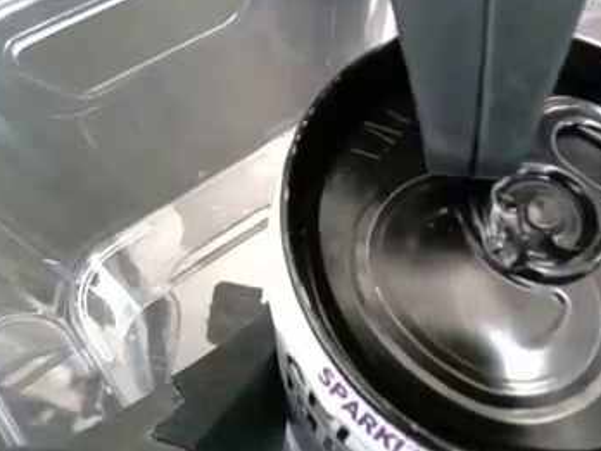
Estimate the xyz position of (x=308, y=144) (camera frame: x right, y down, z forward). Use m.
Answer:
(0.001, -0.010, 0.068)

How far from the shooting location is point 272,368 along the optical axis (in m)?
0.086

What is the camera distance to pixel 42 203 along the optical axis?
0.195 meters

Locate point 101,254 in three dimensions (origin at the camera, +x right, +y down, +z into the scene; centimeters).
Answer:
(-7.6, 1.2, 22.9)

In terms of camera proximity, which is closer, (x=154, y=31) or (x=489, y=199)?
(x=489, y=199)

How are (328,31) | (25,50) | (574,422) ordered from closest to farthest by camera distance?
(574,422) < (25,50) < (328,31)

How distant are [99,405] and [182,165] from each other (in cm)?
9.2

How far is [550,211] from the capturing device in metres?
0.065

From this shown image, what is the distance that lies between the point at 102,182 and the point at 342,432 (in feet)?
0.540

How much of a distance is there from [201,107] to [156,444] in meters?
0.162

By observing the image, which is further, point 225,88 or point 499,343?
point 225,88

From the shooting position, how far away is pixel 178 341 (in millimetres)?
223

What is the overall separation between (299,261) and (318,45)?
15.8 cm

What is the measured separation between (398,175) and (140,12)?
0.410 ft

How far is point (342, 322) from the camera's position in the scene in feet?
0.202

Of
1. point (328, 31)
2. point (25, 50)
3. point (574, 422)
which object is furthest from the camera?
point (328, 31)

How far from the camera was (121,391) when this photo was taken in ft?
0.697

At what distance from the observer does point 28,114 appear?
17.1cm

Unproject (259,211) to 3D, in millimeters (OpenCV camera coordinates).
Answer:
(-16, -6, 243)

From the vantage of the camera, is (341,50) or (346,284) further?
(341,50)

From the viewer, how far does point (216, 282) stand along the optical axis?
0.231 m

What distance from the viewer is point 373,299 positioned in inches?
2.51
